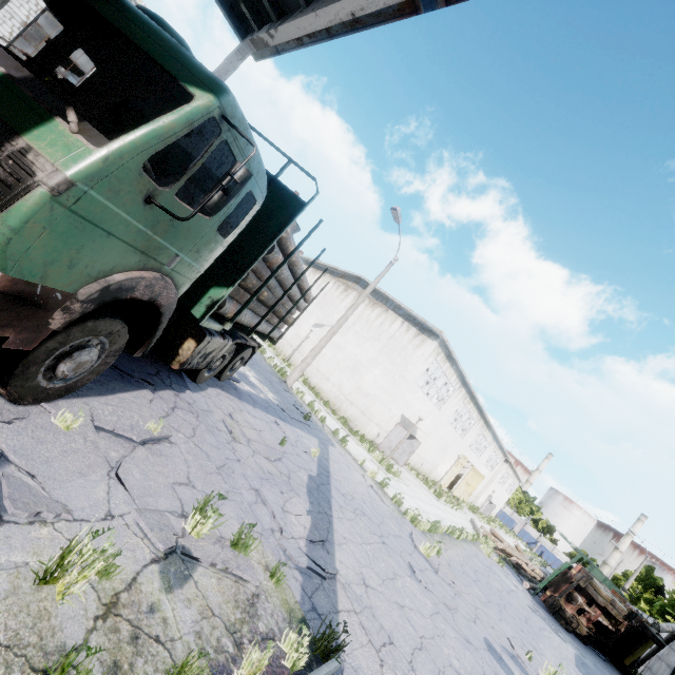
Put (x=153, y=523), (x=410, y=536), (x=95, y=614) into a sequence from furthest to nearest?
(x=410, y=536) > (x=153, y=523) > (x=95, y=614)

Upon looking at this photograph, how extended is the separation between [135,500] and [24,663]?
167cm

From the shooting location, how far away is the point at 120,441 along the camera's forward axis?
13.8ft

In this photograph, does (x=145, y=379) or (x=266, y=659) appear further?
(x=145, y=379)

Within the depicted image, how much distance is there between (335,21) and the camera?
6.70 meters

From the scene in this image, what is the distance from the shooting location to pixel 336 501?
8117mm

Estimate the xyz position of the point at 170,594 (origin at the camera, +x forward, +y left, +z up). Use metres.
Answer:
(2.96, 1.46, -2.25)

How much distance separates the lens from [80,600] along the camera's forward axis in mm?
2412

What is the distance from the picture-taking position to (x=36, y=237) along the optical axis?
2314 millimetres

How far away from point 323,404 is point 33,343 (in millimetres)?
18488

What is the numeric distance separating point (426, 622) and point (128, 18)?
914 centimetres

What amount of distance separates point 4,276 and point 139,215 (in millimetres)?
1041

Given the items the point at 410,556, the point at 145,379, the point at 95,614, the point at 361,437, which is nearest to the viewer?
the point at 95,614

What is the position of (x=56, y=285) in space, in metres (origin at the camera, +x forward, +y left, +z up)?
(2.71, 2.26, 0.42)

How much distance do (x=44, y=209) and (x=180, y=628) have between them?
3.34m

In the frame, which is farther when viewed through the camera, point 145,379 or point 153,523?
point 145,379

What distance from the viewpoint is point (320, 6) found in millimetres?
6852

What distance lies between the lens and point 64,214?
236 centimetres

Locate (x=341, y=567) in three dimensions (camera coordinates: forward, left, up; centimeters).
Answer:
(555, -6, -379)

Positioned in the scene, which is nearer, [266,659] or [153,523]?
[266,659]

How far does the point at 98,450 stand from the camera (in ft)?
12.3

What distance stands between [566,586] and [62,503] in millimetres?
22844

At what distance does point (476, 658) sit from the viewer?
6.39 meters
